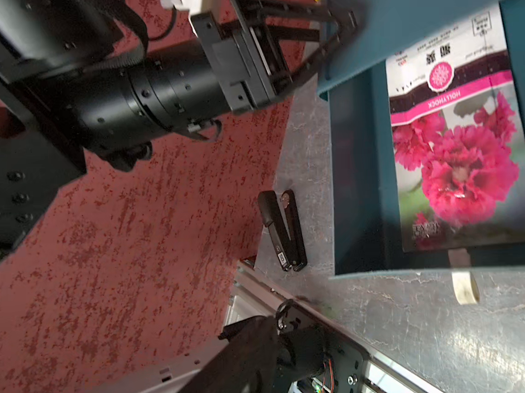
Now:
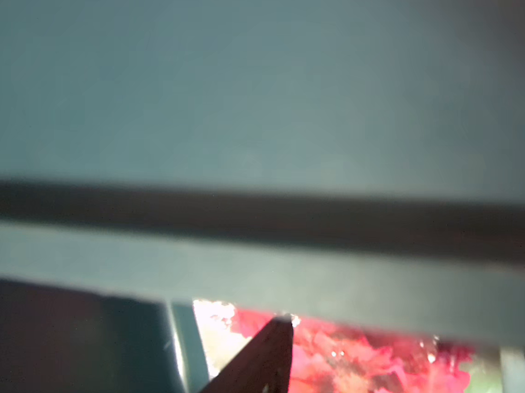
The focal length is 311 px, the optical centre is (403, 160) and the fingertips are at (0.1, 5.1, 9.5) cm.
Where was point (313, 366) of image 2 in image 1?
[442, 169]
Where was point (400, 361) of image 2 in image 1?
[480, 150]
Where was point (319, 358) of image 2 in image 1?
[445, 164]
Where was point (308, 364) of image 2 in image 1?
[440, 169]
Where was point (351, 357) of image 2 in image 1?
[459, 158]
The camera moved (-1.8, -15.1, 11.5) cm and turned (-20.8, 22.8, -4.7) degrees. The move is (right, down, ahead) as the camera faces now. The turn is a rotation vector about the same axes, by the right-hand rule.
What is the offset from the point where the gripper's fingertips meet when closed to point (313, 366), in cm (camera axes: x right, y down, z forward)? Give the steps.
In image 1: (442, 169)
Lens distortion: small
Without the rotation = (442, 169) rotated by (20.8, -22.8, 4.7) degrees = (317, 47)
Disparity in y = 47 - 366 = -319 px
Pixels from centre = 47 - 160 = -113 px
Depth = (focal length * move down - pixels from centre * move ahead) / disparity = (311 * (-15.1) - (-113) * 11.5) / (-319) = (-4696.1 - (-1299.5)) / (-319) = -3396.6 / (-319) = 10.6 cm
Right of the camera ~ -3.1 cm
Down from the camera ~ 6.6 cm
From the fingertips = (right, down, depth) - fingertips = (-3.1, 6.6, 10.6) - (0.1, 5.1, 9.5) = (-3.2, 1.5, 1.1) cm
Between the fingers? no
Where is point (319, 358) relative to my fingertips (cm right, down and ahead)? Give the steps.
In image 1: (445, 164)
Lens distortion: small
Without the rotation = (445, 164) rotated by (20.8, -22.8, 4.7) degrees = (321, 42)
Disparity in y = 42 - 358 = -316 px
Pixels from centre = 42 - 160 = -118 px
Depth = (focal length * move down - pixels from centre * move ahead) / disparity = (311 * (-15.1) - (-118) * 11.5) / (-316) = (-4696.1 - (-1357)) / (-316) = -3339.1 / (-316) = 10.6 cm
Right of the camera ~ -2.9 cm
Down from the camera ~ 6.3 cm
From the fingertips = (right, down, depth) - fingertips = (-2.9, 6.3, 10.6) - (0.1, 5.1, 9.5) = (-3.0, 1.2, 1.1) cm
Between the fingers? maybe
